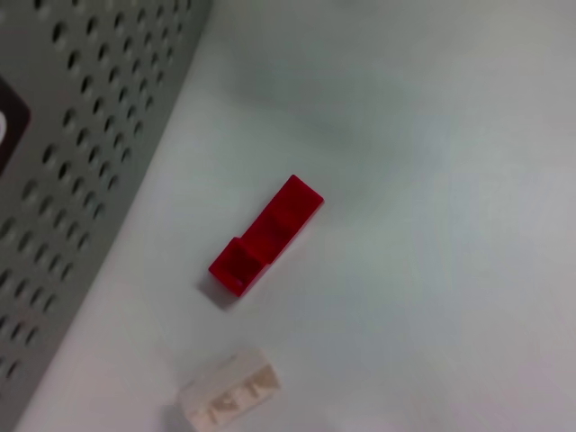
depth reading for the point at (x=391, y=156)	224 millimetres
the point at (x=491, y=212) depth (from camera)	219 millimetres
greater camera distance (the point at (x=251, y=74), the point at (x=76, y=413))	the point at (x=251, y=74)
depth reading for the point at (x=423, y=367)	199 millimetres
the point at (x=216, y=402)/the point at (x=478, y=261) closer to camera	the point at (x=216, y=402)
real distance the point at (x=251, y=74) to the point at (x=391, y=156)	68 millimetres
